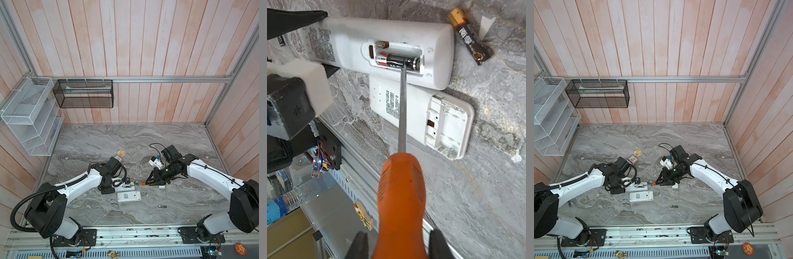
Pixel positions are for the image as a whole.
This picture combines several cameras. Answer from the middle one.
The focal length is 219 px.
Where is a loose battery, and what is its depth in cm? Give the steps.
Position in the image: (470, 40)
Opposite edges: (452, 10), (484, 62)
Size in the image = √((484 − 452)² + (62 − 10)²) = 61 px
Actual size ≈ 4.3 cm
Distance = focal length × actual size ÷ size in the image = 219 × 4.3 ÷ 61 = 15.4 cm
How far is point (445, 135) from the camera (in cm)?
19.7
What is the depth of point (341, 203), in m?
0.51
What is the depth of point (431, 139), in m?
0.21
